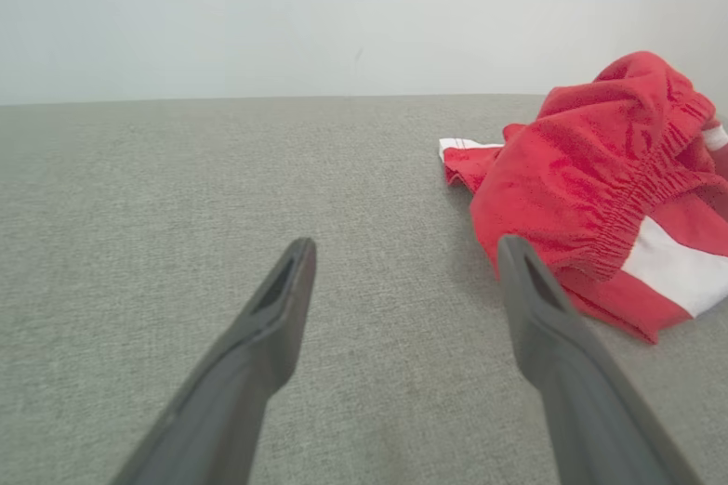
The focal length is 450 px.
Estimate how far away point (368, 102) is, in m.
0.440
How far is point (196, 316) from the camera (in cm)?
20.5
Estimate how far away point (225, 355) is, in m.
0.076
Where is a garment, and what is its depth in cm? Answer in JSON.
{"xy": [618, 190], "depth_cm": 20.6}
